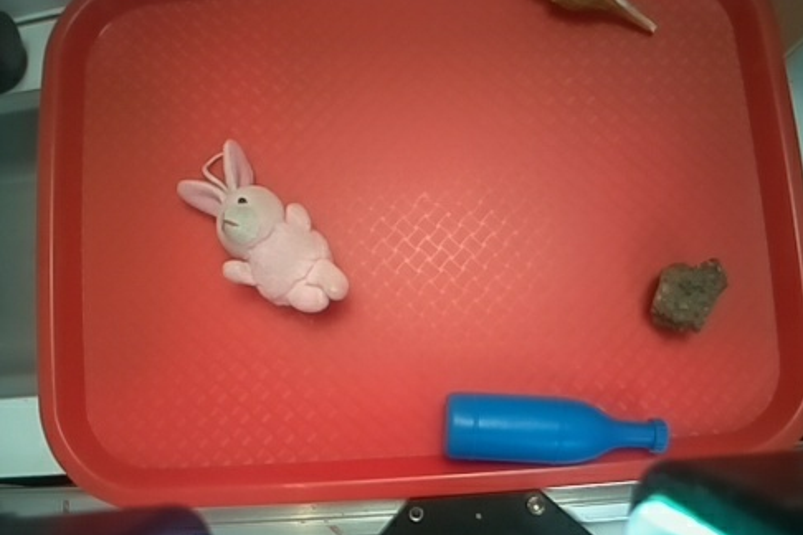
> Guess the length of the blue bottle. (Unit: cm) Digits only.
11.2
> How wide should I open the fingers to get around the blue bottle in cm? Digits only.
3.1
